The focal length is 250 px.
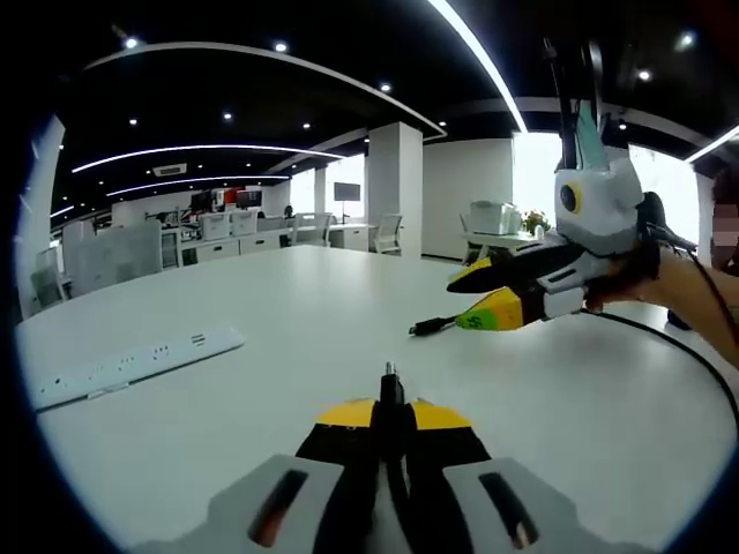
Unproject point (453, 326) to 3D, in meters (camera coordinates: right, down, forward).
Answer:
(0.063, 0.041, 0.230)

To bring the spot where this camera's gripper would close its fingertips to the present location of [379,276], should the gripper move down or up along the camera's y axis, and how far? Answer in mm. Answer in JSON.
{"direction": "up", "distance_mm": 64}

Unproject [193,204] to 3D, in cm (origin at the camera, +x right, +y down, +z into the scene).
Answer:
(-367.8, -149.7, 331.0)

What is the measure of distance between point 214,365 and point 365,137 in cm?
558.3

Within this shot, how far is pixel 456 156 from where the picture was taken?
4.330 m

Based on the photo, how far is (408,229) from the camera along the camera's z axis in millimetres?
4061

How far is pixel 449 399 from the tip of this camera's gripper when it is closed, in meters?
0.043

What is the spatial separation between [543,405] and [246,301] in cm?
33.2

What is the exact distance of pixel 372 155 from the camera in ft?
12.814

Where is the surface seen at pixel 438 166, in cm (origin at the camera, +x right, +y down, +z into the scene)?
(104.1, -247.8, 465.4)

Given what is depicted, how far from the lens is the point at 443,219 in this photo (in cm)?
484.9

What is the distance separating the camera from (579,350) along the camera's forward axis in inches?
6.53

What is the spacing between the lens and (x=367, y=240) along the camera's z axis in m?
2.953

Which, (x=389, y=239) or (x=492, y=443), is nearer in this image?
(x=492, y=443)

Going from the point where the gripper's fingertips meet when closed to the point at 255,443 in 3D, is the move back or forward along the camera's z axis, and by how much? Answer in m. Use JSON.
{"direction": "back", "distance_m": 0.036}

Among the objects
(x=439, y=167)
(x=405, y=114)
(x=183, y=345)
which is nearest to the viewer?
(x=183, y=345)

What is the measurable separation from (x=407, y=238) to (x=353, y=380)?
4026 mm

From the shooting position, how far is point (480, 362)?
16.7cm

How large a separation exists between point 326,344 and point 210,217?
219.8 cm

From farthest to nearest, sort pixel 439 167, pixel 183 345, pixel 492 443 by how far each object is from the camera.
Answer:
pixel 439 167 → pixel 183 345 → pixel 492 443

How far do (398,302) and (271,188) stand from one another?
23.585 ft

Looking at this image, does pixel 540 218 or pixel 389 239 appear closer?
pixel 540 218

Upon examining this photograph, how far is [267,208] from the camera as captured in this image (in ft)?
20.250

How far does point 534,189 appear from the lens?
3518mm

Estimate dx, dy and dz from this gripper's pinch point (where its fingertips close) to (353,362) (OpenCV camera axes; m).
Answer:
(-0.023, 0.007, 0.046)

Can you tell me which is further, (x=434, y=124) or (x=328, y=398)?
(x=434, y=124)

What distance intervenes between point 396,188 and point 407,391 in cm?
395.9
